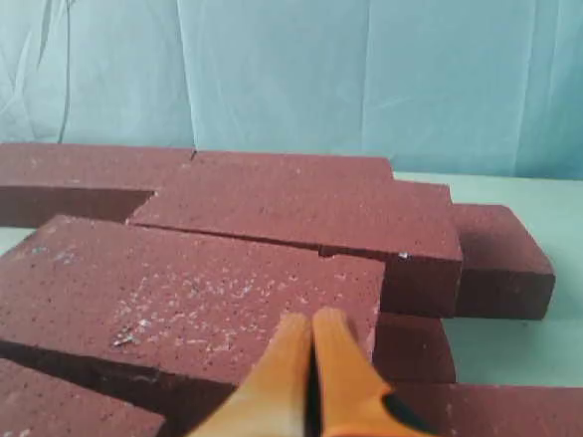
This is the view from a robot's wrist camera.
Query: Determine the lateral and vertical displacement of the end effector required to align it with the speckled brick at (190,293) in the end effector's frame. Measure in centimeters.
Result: left by 7.1 centimeters, then down by 6.8 centimeters
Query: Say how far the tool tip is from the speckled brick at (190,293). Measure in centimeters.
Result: ~17.9 centimeters
